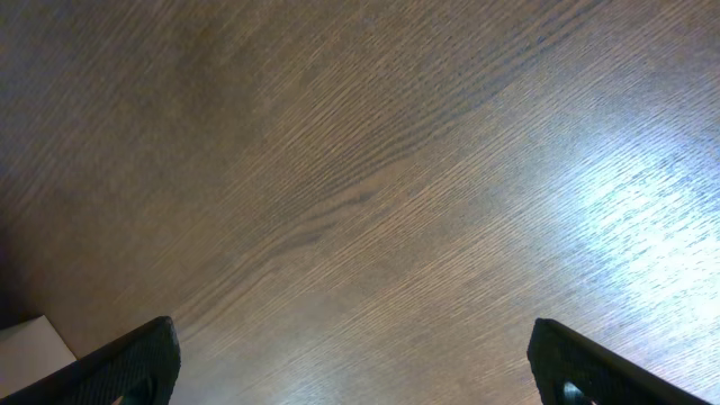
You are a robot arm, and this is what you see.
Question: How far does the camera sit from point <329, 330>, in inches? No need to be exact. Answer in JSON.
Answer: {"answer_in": 12}

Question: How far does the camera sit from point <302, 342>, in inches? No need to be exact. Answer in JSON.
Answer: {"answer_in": 12}

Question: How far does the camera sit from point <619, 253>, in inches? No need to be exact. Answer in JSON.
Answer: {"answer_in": 10}

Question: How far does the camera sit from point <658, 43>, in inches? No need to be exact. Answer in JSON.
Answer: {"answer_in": 8}

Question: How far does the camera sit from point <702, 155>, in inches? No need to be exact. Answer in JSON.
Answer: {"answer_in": 9}

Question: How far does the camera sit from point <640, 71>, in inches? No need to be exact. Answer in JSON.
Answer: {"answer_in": 9}

